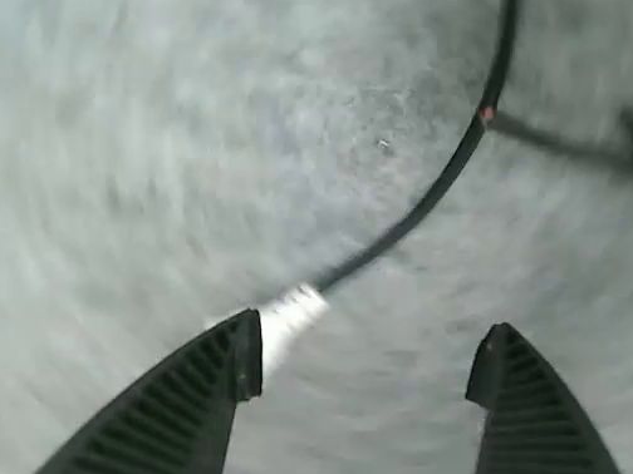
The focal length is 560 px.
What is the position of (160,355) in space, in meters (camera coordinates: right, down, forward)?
(-0.058, 0.044, 0.209)

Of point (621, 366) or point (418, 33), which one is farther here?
point (621, 366)

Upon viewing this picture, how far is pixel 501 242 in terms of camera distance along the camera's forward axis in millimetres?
195

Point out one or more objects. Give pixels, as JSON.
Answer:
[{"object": "cord", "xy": [294, 307]}]

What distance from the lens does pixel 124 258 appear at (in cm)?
19.6

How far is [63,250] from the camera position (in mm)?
195

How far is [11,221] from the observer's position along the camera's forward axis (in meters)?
0.191

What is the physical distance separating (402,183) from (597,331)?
92mm

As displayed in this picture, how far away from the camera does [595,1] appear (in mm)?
169

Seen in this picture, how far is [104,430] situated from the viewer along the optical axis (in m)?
0.089

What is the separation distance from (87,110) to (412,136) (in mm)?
103

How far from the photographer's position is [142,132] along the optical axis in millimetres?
181

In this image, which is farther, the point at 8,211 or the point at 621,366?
the point at 621,366

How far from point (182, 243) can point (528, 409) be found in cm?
12.9

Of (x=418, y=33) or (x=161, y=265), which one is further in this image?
(x=161, y=265)

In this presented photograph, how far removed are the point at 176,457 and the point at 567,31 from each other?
16.0 cm

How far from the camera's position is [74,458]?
0.083 meters

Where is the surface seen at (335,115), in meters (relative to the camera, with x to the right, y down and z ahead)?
(0.006, -0.038, 0.180)
